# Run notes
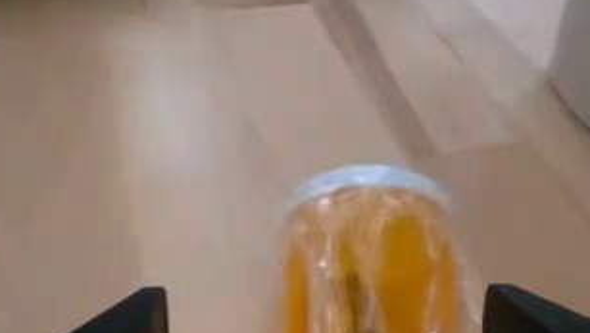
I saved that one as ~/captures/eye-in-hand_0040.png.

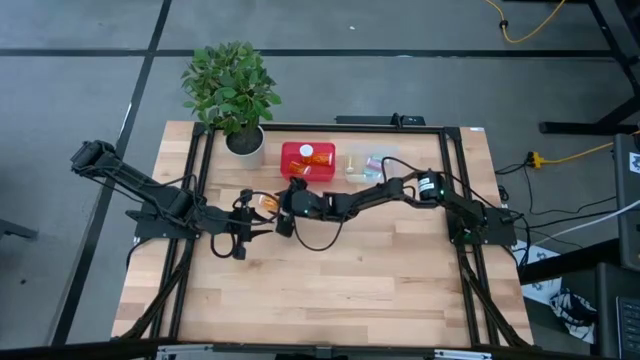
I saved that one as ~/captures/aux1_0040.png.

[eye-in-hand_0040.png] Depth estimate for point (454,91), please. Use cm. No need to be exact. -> 25 centimeters
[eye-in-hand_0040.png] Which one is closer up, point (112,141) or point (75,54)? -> point (112,141)
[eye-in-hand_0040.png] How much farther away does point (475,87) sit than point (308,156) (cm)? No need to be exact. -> 4 centimeters
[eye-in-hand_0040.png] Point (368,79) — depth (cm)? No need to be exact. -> 25 centimeters
